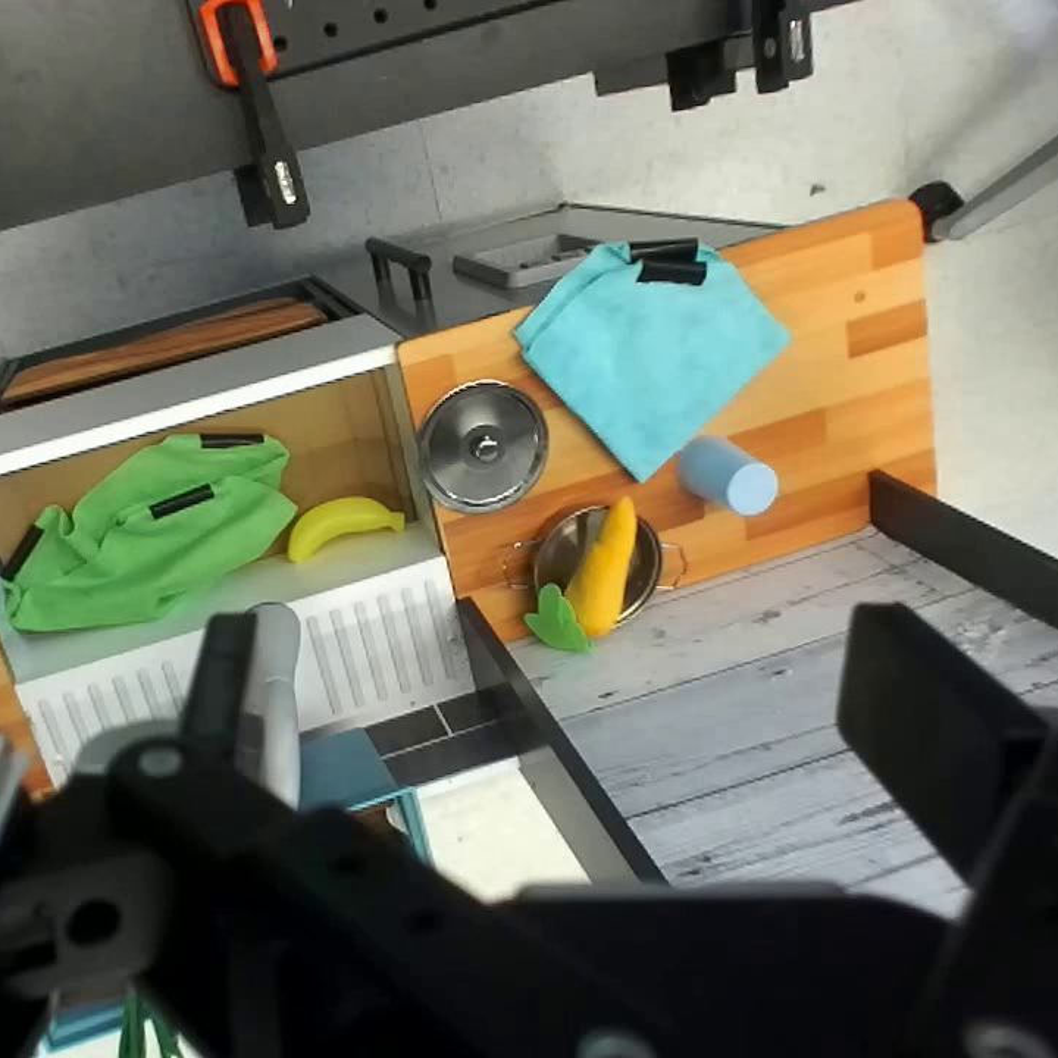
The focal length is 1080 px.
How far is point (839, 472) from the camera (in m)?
0.811
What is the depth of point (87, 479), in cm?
82.9
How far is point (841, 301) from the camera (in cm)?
77.4
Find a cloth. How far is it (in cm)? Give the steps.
Position in the image: (645, 350)
Opposite edges: (572, 411), (726, 263)
Apparent size = sqrt((726 - 572)**2 + (411 - 263)**2) = 214 px
Real size ~ 14.4 cm
Distance = focal length * real size / apparent size = 1080 * 14.4 / 214 = 72.7 cm
